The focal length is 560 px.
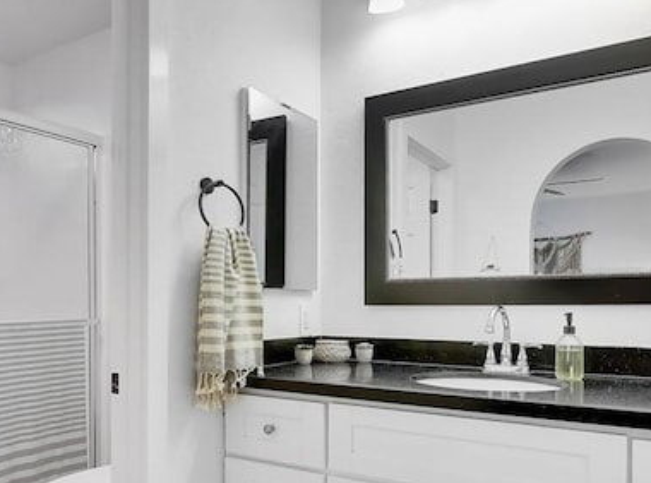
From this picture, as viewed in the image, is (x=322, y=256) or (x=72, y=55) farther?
(x=72, y=55)

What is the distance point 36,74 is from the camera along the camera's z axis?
3378mm

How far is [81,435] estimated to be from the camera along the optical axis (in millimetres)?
2649

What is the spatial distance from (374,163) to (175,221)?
84 cm

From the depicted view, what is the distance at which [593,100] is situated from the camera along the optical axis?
1.78 meters

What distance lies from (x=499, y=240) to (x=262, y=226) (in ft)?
2.70

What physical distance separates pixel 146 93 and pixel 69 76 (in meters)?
1.90

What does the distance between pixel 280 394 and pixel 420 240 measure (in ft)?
2.61

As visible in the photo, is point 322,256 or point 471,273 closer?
point 471,273

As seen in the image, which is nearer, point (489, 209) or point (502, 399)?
point (502, 399)

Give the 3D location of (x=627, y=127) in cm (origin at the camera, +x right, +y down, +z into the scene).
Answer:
(93, -35, 171)

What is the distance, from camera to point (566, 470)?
45.4 inches

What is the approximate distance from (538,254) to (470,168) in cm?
39

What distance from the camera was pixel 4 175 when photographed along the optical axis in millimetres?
2608

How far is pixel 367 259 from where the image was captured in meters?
2.16

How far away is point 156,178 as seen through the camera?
5.24 feet

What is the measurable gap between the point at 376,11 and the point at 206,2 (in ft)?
1.94

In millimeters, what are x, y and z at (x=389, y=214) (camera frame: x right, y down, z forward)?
(247, -94, 2132)

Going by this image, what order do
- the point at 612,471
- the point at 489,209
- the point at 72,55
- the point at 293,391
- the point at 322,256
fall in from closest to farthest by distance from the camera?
the point at 612,471 → the point at 293,391 → the point at 489,209 → the point at 322,256 → the point at 72,55

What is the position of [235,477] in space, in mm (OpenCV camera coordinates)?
(-276, 729, 1688)

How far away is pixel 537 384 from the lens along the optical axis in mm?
1586

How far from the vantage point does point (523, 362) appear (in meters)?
1.73

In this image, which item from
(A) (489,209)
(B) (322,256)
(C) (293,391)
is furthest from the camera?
(B) (322,256)
